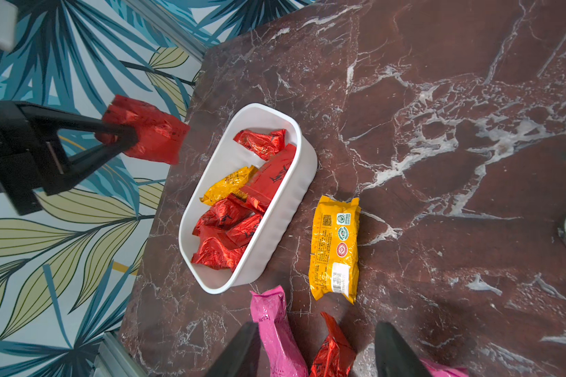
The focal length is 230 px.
Find the depth of the red tea bag at pixel 335,356. Measure in cm. Answer: approx. 23.1 cm
Lateral shift needed to align the end effector with the red tea bag at pixel 335,356 in cm? Answer: 2.0 cm right
